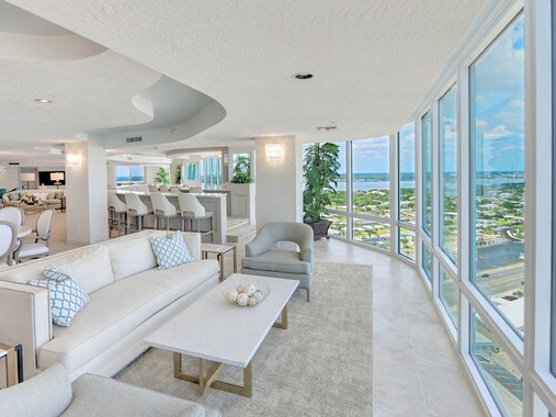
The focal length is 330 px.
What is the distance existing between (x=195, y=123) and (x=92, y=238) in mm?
3507

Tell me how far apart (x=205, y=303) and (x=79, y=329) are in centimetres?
99

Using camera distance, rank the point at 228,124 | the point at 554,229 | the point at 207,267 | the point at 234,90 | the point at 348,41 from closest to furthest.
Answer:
the point at 554,229 → the point at 348,41 → the point at 234,90 → the point at 207,267 → the point at 228,124

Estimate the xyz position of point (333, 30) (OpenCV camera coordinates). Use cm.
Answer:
(30, -98, 188)

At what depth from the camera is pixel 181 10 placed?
159 centimetres

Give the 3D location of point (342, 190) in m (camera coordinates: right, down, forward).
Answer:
(1.52, -0.43, 8.08)

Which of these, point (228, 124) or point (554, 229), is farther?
point (228, 124)

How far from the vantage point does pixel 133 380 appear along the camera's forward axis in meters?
2.34

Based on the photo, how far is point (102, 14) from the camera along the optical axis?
157 centimetres

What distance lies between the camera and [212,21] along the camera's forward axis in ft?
5.61

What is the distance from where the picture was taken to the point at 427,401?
2.35 meters

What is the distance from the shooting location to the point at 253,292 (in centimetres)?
279

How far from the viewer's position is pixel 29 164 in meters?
15.3

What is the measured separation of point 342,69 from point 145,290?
8.16 ft

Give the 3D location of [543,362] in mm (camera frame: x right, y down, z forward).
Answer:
(1247, 733, 1657)

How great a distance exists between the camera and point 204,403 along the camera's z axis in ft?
7.01

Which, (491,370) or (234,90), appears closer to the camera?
(491,370)

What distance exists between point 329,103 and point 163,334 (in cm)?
279

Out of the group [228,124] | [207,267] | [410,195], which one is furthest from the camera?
[410,195]

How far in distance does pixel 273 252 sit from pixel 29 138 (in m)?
5.48

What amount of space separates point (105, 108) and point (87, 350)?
9.74 feet

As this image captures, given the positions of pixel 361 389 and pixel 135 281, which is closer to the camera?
pixel 361 389

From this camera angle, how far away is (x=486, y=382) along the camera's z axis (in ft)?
8.23
